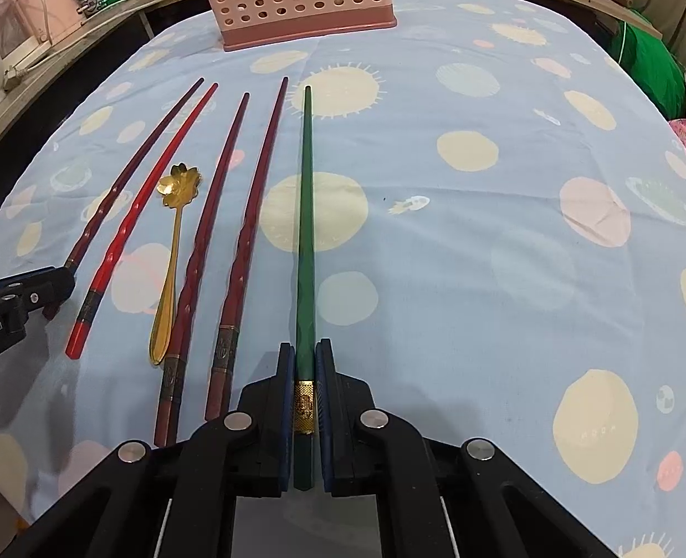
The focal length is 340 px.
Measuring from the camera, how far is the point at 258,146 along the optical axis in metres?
0.194

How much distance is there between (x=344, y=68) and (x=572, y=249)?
0.672 feet

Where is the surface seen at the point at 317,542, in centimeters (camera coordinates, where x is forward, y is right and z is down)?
(9.4, -0.6, 9.1)

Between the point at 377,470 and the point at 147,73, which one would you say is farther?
the point at 147,73

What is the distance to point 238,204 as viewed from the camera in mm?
171

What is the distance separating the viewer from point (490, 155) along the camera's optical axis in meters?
0.169

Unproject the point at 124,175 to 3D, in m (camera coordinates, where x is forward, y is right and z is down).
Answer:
(0.202, -0.155, -0.074)

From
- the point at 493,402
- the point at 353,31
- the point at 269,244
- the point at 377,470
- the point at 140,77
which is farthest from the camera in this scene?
the point at 140,77

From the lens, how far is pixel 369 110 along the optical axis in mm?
199

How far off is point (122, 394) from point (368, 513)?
0.379ft

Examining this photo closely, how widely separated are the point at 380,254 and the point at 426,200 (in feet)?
0.123

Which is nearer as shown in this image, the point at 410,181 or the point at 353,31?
the point at 410,181

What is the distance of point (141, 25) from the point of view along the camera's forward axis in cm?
47.3

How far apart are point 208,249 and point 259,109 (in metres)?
0.119

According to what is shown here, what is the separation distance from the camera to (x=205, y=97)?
0.771ft

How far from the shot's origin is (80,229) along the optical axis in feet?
0.595

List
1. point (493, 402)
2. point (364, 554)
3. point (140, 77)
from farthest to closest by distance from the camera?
point (140, 77), point (493, 402), point (364, 554)

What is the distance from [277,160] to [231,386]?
0.411ft

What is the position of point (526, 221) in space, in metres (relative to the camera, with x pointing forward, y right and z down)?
(0.147, 0.089, -0.027)

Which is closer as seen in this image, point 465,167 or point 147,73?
point 465,167

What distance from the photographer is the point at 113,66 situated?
477 mm

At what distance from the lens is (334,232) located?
0.510 feet

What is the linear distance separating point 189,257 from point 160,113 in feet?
0.563
